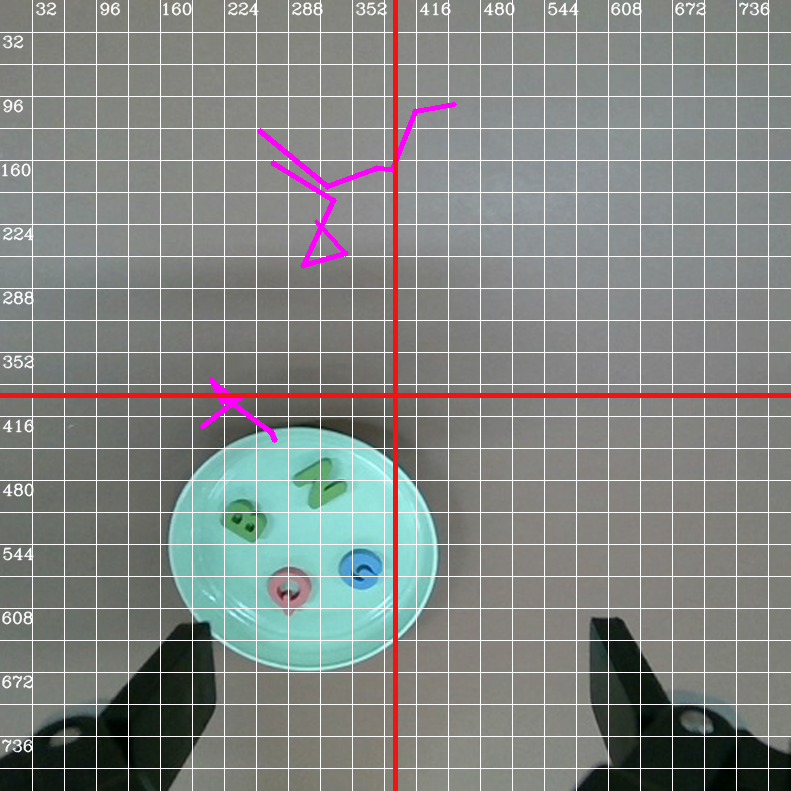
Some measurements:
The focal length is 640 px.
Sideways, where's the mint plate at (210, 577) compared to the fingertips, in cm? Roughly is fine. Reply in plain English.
Close to 17 cm left.
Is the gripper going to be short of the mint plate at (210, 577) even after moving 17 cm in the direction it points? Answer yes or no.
yes
